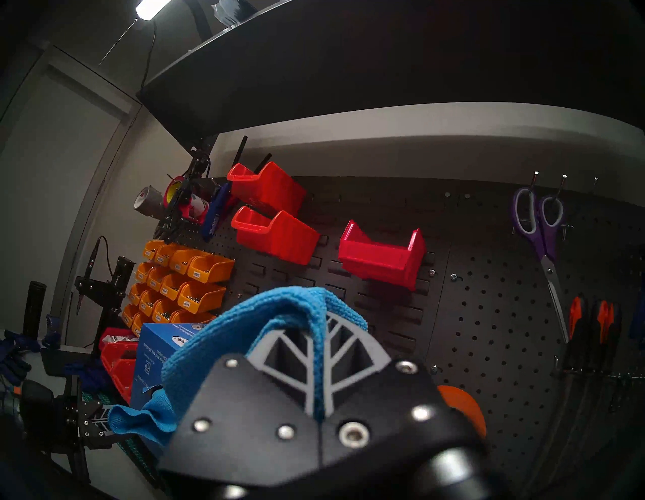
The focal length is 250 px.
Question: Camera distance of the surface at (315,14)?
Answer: 0.365m.

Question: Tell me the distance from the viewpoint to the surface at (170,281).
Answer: 0.665m.

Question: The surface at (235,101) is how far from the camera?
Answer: 0.675m.

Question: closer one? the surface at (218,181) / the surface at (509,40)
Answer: The surface at (509,40).

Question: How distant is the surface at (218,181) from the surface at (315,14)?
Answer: 0.593m.

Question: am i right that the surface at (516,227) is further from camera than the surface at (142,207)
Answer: No.

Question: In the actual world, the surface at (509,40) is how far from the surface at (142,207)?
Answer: 0.992m.

